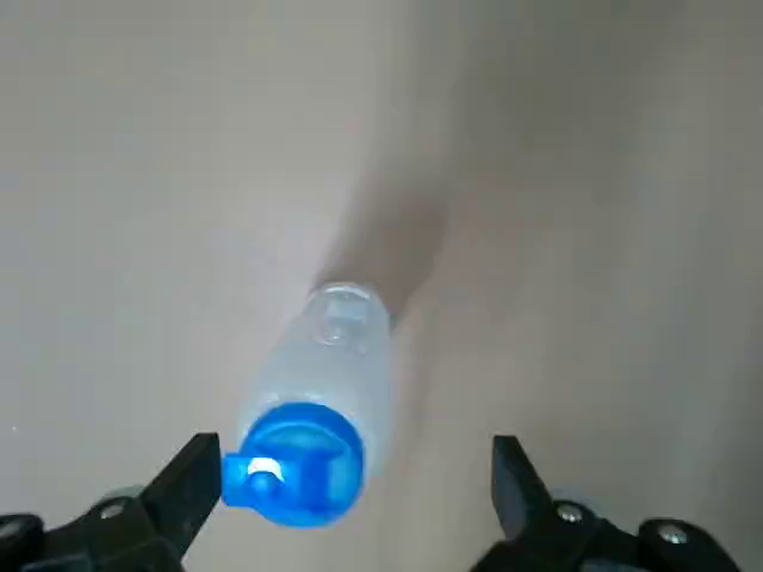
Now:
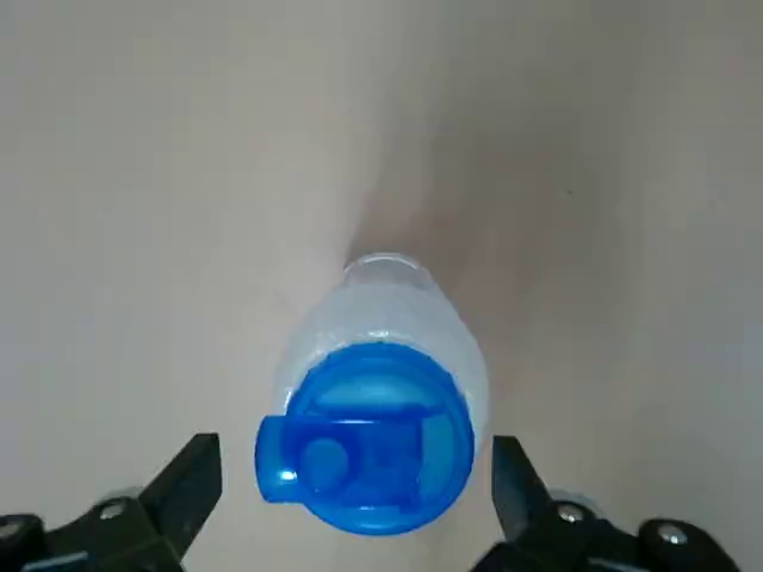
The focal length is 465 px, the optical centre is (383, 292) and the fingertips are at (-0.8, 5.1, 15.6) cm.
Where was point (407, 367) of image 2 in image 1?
[322, 424]
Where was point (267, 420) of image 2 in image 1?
[227, 457]
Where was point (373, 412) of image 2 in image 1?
[299, 453]
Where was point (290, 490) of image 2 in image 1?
[243, 502]
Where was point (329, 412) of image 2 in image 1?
[269, 452]
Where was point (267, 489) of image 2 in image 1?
[228, 502]
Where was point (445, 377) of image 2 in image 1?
[348, 430]
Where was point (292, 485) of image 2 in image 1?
[244, 499]
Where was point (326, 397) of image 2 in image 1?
[268, 441]
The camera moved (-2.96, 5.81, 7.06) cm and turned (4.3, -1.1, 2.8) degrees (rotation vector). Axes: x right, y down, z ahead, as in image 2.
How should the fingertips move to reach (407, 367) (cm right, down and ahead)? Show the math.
Same point in image 1: (322, 424)
Lens distortion: small
With the camera's turn undone = (322, 424) rotated by (-4.3, 1.1, -2.8) degrees = (337, 465)
Shift in y = 465 − 367 = 98 px
Pixels from centre = 465 − 292 = 173 px
Depth = (focal length × move down − pixels from centre × move ahead) ÷ shift = (465 × 5.81 − 173 × 7.06) ÷ 98 = (2701.65 − 1221.38) ÷ 98 = 1480.27 ÷ 98 = 15.1 cm
Right of the camera = (x − centre x) × depth ÷ focal length = (407 − 383) × 15.1 ÷ 465 = 0.8 cm
Down from the camera = (y − centre y) × depth ÷ focal length = (367 − 292) × 15.1 ÷ 465 = 2.4 cm
Offset = (right, down, depth) − fingertips = (0.8, 2.4, 15.1) − (-0.8, 5.1, 15.6) = (1.6, -2.7, -0.5) cm
Between the fingers? no
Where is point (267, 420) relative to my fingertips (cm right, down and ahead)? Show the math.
Same point in image 1: (227, 457)
Lens distortion: small
With the camera's turn undone = (227, 457) rotated by (-4.3, 1.1, -2.8) degrees = (242, 504)
Shift in y = 504 − 420 = 84 px
Pixels from centre = 504 − 292 = 212 px
Depth = (focal length × move down − pixels from centre × move ahead) ÷ shift = (465 × 5.81 − 212 × 7.06) ÷ 84 = (2701.65 − 1496.72) ÷ 84 = 1204.93 ÷ 84 = 14.3 cm
Right of the camera = (x − centre x) × depth ÷ focal length = (267 − 383) × 14.3 ÷ 465 = -3.6 cm
Down from the camera = (y − centre y) × depth ÷ focal length = (420 − 292) × 14.3 ÷ 465 = 3.9 cm
Offset = (right, down, depth) − fingertips = (-3.6, 3.9, 14.3) − (-0.8, 5.1, 15.6) = (-2.8, -1.2, -1.3) cm
Between the fingers? maybe
